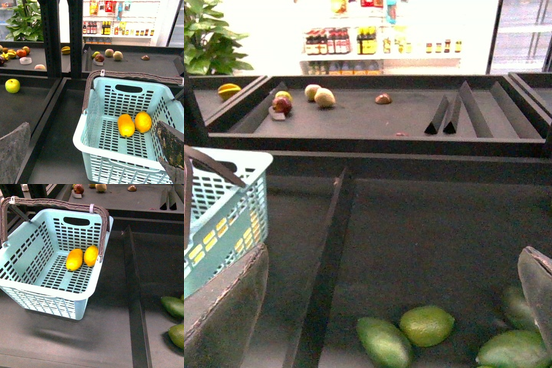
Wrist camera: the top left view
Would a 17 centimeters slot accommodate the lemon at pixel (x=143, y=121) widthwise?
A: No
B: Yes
B
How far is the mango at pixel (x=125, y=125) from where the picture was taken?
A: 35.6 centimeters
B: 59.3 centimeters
B
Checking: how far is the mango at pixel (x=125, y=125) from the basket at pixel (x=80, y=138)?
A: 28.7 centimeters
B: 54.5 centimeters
A
